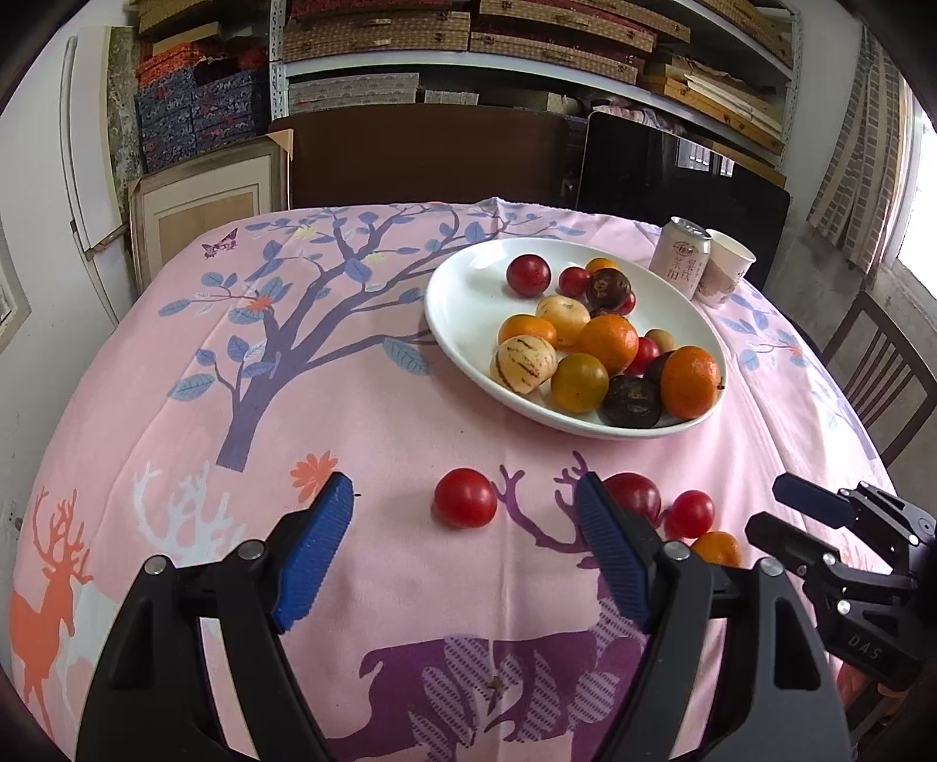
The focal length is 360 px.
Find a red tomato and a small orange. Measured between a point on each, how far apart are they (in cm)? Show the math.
Red tomato: at (463, 498), depth ≈ 16.3 cm
Small orange: at (607, 337), depth ≈ 22.1 cm
Gap across the image ≈ 12.6 cm
Depth gap = 22.1 - 16.3 = 5.8 cm
Distance = sqrt(gap across the image^2 + depth gap^2) = sqrt(12.6^2 + 5.8^2) = 13.9 cm
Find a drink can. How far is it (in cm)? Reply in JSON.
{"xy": [681, 255], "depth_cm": 32.4}
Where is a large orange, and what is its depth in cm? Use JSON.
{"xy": [691, 379], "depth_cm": 17.9}
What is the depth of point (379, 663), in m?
0.12
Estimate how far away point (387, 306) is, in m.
0.30
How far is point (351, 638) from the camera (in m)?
0.13
